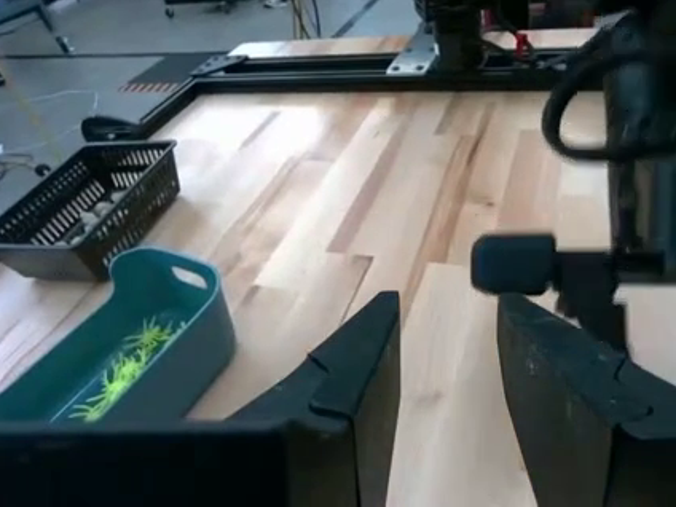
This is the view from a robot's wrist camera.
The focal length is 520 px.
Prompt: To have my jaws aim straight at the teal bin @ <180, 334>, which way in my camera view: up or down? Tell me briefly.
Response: Down, toward the teal bin @ <180, 334>.

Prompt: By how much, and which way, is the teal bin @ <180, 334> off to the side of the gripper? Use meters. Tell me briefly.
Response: I'd say 0.136m left.

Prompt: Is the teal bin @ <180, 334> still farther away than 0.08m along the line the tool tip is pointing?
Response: Yes

